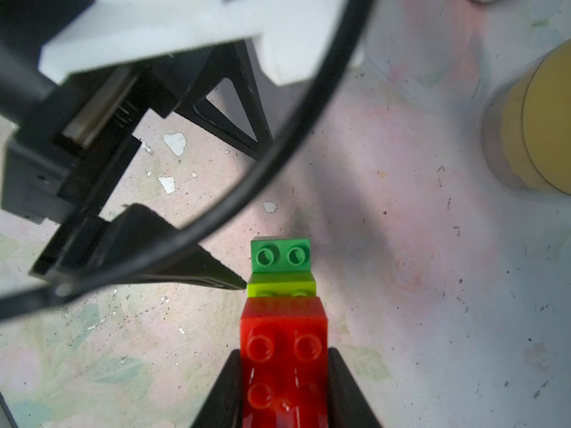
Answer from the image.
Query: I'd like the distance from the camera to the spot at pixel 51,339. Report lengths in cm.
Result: 21.9 centimeters.
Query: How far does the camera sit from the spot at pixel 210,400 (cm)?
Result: 6.7 centimeters.
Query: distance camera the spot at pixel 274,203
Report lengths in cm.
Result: 22.6 centimeters.
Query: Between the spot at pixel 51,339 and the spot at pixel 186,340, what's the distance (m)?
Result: 0.128 meters.
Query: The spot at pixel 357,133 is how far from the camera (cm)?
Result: 23.0 centimeters.
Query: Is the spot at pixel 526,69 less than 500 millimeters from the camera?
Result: Yes.
